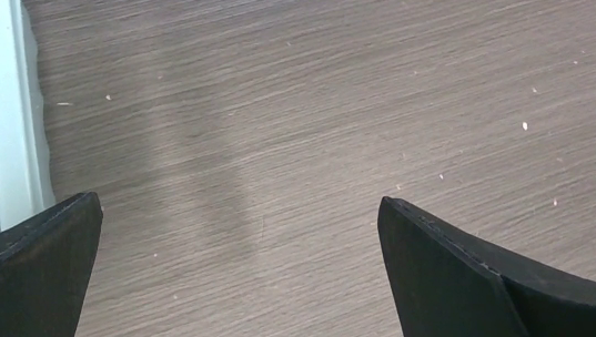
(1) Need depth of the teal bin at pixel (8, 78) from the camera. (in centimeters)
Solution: 15.8
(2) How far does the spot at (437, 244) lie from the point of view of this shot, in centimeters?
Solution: 10.9
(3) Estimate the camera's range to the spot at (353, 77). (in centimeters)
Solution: 34.8
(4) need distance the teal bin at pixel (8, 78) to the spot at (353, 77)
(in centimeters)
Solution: 23.9
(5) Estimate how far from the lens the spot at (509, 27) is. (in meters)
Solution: 0.384
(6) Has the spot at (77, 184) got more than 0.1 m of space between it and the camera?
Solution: yes
